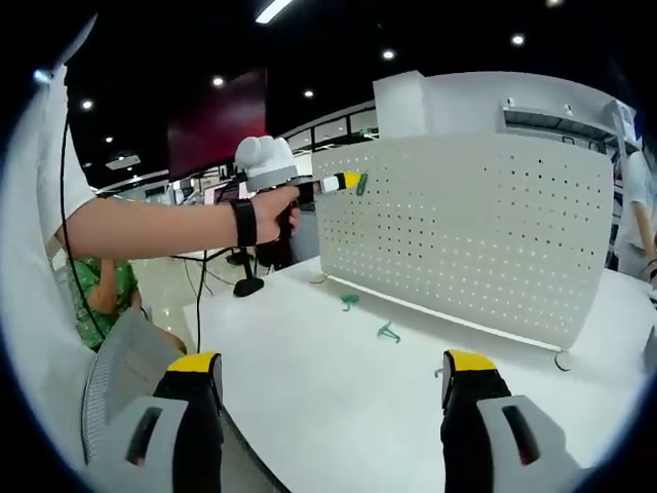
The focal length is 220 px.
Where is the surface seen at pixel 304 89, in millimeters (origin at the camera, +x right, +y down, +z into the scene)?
(-489, -2908, 3007)

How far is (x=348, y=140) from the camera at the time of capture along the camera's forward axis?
3.79m

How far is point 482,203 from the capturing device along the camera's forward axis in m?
0.30

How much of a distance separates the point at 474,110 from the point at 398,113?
100.6 centimetres

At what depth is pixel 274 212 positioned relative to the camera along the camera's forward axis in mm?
267

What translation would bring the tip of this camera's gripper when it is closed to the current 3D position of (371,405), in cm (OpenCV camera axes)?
(4.3, 15.5, 11.8)

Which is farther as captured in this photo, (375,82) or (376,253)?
(375,82)

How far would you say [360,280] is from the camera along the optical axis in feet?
1.87

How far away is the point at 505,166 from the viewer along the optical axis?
24.6 centimetres

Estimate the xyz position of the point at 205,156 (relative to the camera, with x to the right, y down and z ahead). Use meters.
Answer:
(-0.499, -0.386, 0.689)

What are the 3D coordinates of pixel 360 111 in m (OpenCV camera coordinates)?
(0.534, -2.642, 3.361)

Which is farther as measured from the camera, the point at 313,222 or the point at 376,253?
the point at 313,222

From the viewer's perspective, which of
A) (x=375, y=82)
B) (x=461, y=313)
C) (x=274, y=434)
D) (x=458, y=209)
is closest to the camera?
(x=274, y=434)

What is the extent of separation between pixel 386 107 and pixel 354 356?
301.7 cm

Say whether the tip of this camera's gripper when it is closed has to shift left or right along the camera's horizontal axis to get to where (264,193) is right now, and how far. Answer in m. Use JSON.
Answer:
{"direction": "left", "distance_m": 0.099}

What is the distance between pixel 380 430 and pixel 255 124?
84.6 cm

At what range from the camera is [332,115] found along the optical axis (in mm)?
3806

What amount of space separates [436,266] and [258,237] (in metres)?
0.34

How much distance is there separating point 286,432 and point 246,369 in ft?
0.49

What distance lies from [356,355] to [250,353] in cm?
19.7

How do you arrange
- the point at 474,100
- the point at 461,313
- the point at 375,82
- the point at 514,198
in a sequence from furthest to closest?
the point at 375,82
the point at 474,100
the point at 461,313
the point at 514,198

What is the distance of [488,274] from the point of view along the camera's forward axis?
320mm

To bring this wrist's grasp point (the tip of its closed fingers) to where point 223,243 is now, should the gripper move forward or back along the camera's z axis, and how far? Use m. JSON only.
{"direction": "forward", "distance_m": 0.118}

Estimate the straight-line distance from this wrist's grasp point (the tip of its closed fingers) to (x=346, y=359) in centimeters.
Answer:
24.6

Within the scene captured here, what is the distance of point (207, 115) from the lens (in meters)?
0.63

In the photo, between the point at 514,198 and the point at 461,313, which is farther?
the point at 461,313

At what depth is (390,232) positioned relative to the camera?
0.46 m
